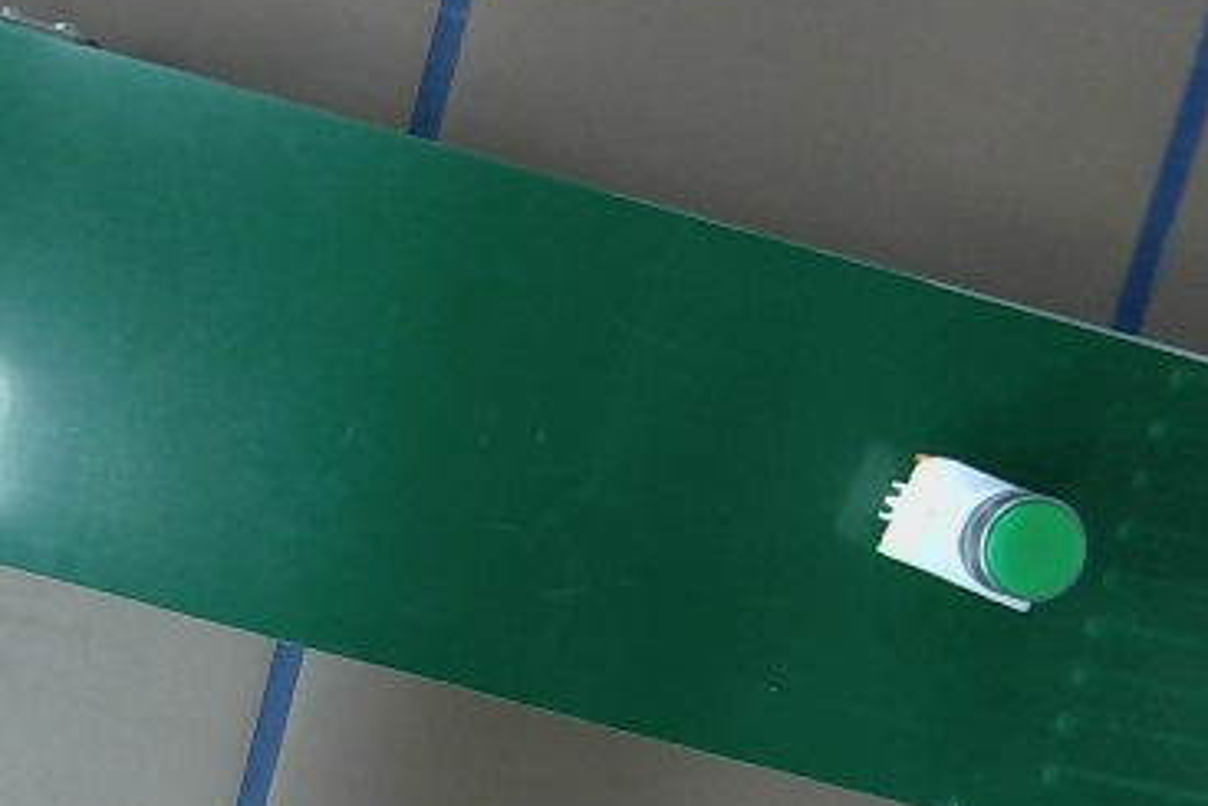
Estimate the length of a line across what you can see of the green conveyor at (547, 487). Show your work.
Actual size ≈ 14.6 cm
Opposite edges: (495, 692), (623, 198)
Size in the image = √((623 - 495)² + (692 - 198)²) = 510 px
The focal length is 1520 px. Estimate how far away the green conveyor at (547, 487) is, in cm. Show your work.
Distance = focal length · actual size / size in the image = 1520 · 14.6 / 510 = 43.5 cm
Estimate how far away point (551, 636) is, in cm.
44.2
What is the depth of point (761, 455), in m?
0.436
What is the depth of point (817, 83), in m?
0.496
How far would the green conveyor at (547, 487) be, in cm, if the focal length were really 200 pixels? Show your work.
Distance = focal length · actual size / size in the image = 200 · 14.6 / 510 = 5.7 cm
